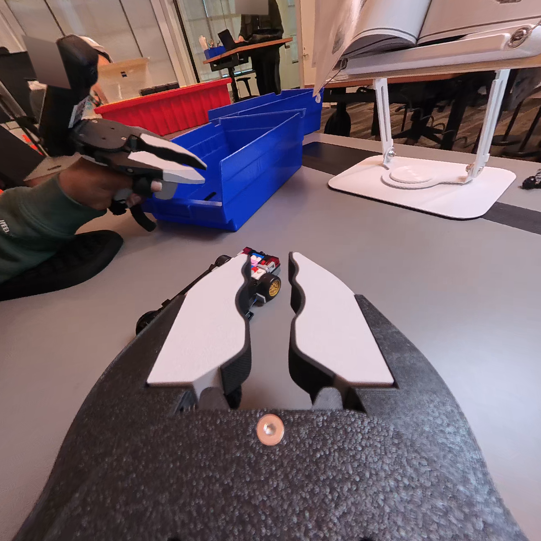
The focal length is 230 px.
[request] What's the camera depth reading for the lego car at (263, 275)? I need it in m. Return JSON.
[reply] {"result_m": 0.225}
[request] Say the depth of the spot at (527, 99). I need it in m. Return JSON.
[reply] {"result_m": 2.912}
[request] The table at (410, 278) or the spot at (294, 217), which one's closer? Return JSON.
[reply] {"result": "table at (410, 278)"}
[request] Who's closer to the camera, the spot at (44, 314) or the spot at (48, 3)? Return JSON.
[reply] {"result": "spot at (44, 314)"}
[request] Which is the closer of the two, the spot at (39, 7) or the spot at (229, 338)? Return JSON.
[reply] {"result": "spot at (229, 338)"}
